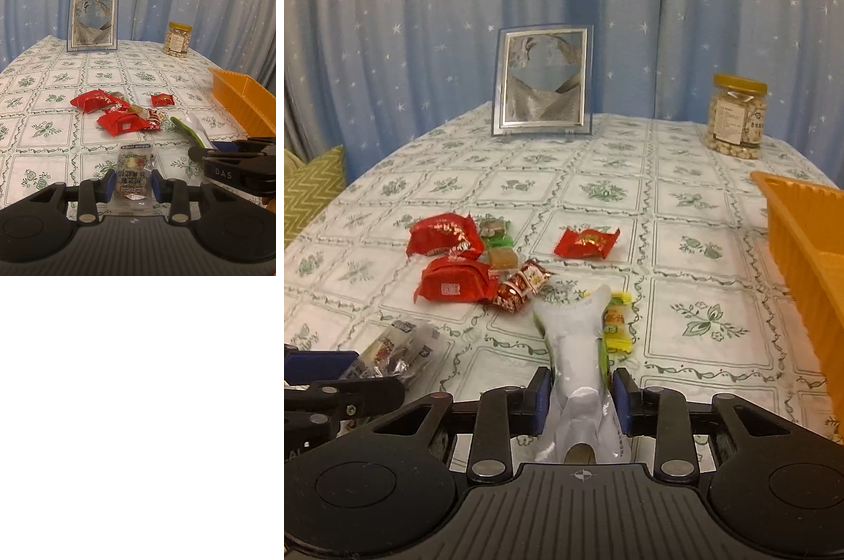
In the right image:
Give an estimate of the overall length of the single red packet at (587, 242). The object referred to as the single red packet at (587, 242) is roughly 4.7 cm long.
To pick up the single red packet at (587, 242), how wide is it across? In reality, the single red packet at (587, 242) is 2.4 cm wide.
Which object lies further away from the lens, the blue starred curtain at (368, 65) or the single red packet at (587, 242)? Comparing the blue starred curtain at (368, 65) with the single red packet at (587, 242), the object at greater depth is the blue starred curtain.
